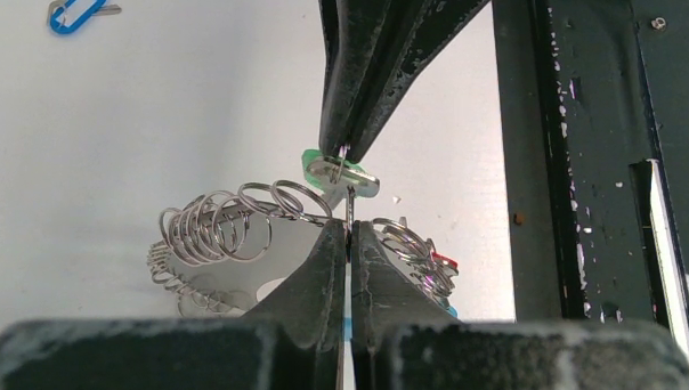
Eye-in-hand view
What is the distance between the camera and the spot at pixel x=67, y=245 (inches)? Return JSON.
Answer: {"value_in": 12.1}
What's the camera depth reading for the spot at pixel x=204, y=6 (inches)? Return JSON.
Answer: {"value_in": 14.2}
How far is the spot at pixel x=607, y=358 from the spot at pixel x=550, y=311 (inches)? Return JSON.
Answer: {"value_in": 11.5}
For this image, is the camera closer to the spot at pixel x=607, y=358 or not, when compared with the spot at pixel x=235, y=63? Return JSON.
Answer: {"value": true}
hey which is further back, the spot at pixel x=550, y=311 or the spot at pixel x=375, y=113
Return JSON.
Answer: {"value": "spot at pixel x=550, y=311"}
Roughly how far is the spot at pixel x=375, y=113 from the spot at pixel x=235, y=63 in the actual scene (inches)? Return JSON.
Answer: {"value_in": 9.5}
